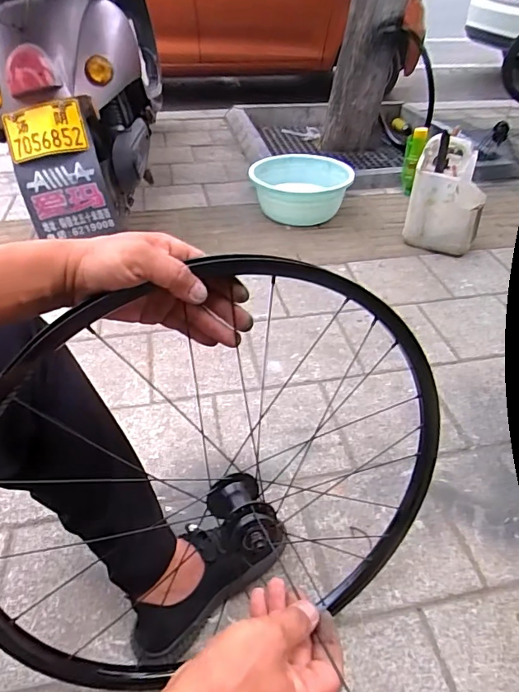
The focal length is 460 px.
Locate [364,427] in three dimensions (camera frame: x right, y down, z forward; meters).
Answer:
(0.218, 0.168, 0.954)

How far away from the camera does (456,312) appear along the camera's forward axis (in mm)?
1247

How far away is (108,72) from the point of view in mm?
1164

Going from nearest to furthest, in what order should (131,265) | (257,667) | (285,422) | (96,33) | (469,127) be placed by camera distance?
(257,667) → (131,265) → (285,422) → (96,33) → (469,127)

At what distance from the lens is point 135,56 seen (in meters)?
1.389

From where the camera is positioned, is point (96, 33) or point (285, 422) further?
point (96, 33)

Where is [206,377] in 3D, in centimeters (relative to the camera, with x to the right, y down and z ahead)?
(-12.2, 7.3, 105.5)

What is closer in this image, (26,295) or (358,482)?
(26,295)

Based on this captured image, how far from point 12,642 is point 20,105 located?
1.111m

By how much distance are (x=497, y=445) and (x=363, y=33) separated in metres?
1.845

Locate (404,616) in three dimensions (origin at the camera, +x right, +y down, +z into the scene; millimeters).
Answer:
(216, 405, 689)

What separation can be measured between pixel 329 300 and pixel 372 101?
1.407m

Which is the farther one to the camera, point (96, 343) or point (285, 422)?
point (96, 343)

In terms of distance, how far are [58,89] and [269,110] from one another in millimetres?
1622

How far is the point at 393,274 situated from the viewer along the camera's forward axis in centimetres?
136.0

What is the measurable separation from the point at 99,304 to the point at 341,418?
674 millimetres

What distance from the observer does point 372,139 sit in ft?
7.951

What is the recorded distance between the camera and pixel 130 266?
0.375 metres

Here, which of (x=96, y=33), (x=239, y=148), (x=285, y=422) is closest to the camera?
(x=285, y=422)

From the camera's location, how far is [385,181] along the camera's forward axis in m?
1.835

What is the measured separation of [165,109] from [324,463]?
7.811 feet

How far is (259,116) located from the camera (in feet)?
8.139

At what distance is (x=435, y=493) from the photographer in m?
0.838
